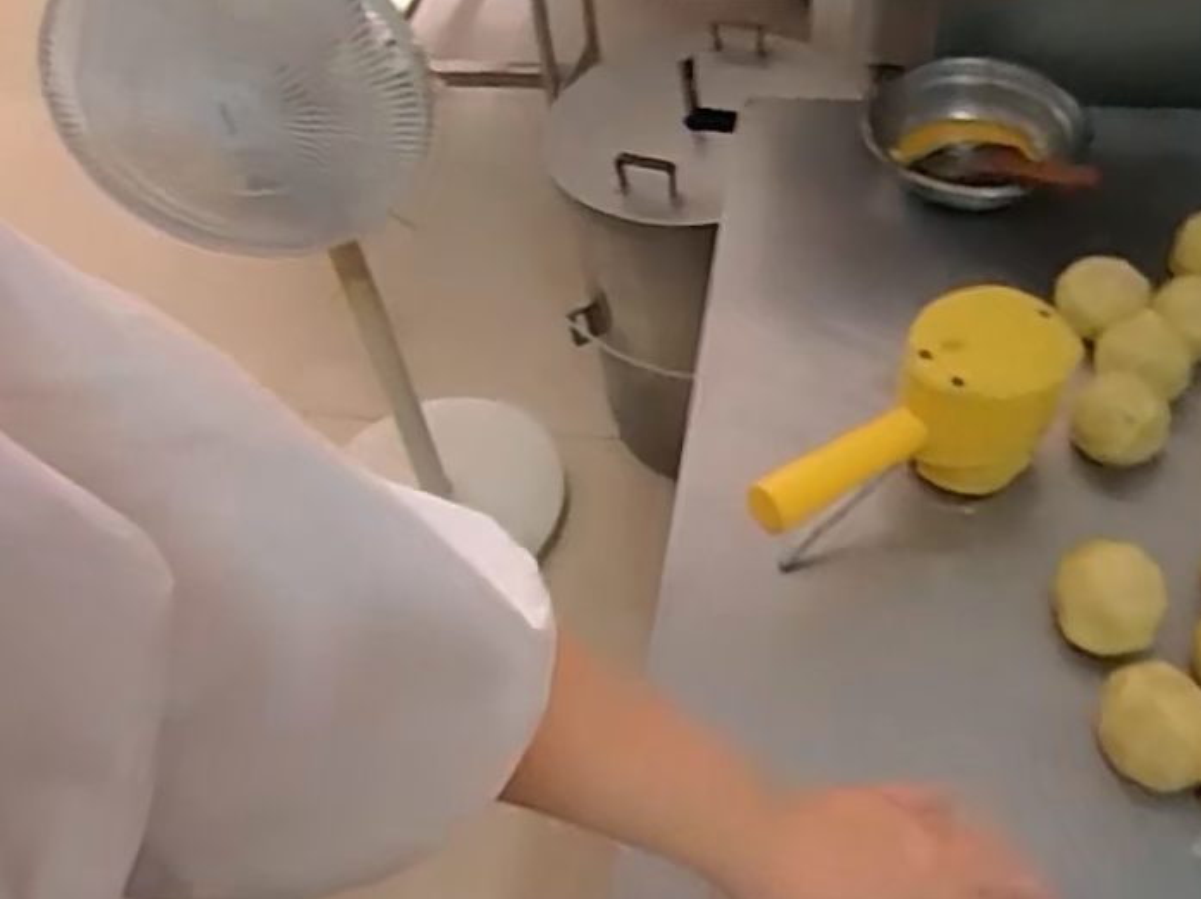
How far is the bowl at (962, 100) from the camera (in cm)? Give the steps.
Edge pixels: (863, 133), (1090, 133)
Actual size ~ 17.5 cm
Apparent size = 1090 - 863 = 227 px
Focal length ~ 1140 px
Depth = focal length * actual size / apparent size = 1140 * 17.5 / 227 = 87.9 cm
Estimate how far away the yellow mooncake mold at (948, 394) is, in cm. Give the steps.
Edge pixels: (1017, 288), (777, 534)
Actual size ~ 19.2 cm
Apparent size = sqrt((1017 - 777)**2 + (534 - 288)**2) = 344 px
Depth = focal length * actual size / apparent size = 1140 * 19.2 / 344 = 63.6 cm
